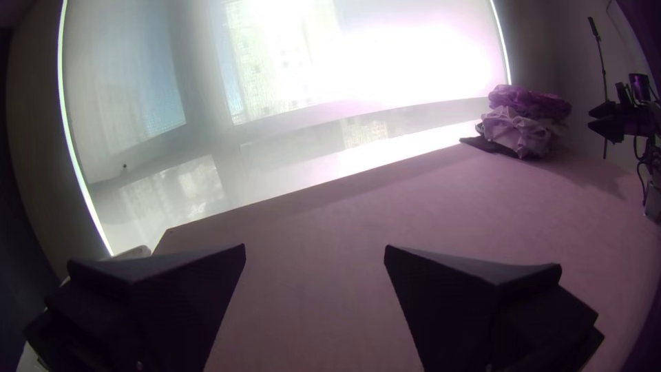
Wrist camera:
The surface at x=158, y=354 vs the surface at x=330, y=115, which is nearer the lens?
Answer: The surface at x=158, y=354
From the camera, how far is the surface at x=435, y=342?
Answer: 2.4 inches
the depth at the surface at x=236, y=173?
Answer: 26.2 inches
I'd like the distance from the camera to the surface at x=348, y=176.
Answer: 21.8 inches
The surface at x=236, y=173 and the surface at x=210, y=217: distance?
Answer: 7.8 inches
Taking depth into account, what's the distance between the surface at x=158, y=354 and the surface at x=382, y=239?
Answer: 11.9 inches
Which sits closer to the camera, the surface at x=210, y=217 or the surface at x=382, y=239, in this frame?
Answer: The surface at x=382, y=239
